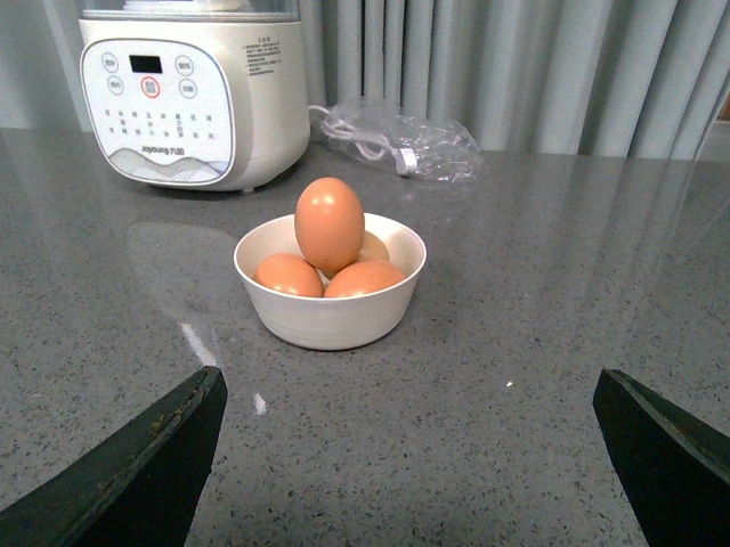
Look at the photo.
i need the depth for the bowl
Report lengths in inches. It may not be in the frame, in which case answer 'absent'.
approximately 9.9 in
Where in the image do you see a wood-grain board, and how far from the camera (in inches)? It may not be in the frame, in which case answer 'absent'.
absent
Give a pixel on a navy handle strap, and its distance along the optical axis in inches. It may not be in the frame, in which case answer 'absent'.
absent
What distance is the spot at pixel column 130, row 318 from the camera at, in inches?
approximately 11.9 in
